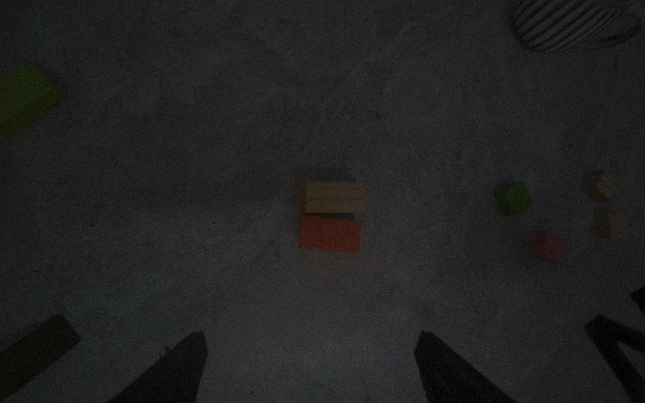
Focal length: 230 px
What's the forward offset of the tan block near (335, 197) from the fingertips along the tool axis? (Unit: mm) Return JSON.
{"value_mm": 145}
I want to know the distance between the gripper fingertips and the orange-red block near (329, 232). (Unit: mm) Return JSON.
{"value_mm": 132}
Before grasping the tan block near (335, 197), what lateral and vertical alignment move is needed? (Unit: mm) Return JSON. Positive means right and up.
{"right_mm": 26, "up_mm": 1}
